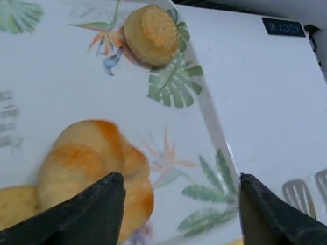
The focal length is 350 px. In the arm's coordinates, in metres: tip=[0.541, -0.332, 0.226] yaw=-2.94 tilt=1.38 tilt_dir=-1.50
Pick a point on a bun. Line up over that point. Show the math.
Bun: at (151, 35)
Spot straight below the gripper: (61, 244)
Error right in the picture ~ 0.044 m
Error up in the picture ~ 0.217 m
Picture right, in the arm's axes = (cos(yaw), sin(yaw)) = (cos(-2.94), sin(-2.94)) = (-0.980, -0.200)
Picture up, in the arm's axes = (-sin(yaw), cos(yaw)) = (0.200, -0.980)
Move = error right * picture right + error up * picture up = 0.044 * (-0.980, -0.200) + 0.217 * (0.200, -0.980) = (0.000, -0.221) m
Target = tip + move = (0.541, -0.332) + (0.000, -0.221) = (0.541, -0.553) m
Distance to move = sqrt(0.000**2 + (-0.221)**2) = 0.221 m
Lined up to begin with (within 0.02 m)? 0.221 >= 0.02, so no
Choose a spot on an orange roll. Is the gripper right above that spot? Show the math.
Orange roll: at (94, 163)
Spot straight below the gripper: (61, 244)
Error right in the picture ~ 0.001 m
Error up in the picture ~ 0.053 m
Picture right, in the arm's axes = (cos(yaw), sin(yaw)) = (cos(-2.94), sin(-2.94)) = (-0.980, -0.200)
Picture up, in the arm's axes = (-sin(yaw), cos(yaw)) = (0.200, -0.980)
Move = error right * picture right + error up * picture up = 0.001 * (-0.980, -0.200) + 0.053 * (0.200, -0.980) = (0.010, -0.052) m
Target = tip + move = (0.541, -0.332) + (0.010, -0.052) = (0.551, -0.384) m
Distance to move = sqrt(0.010**2 + (-0.052)**2) = 0.053 m
Lined up (within 0.02 m)? 0.053 >= 0.02, so no
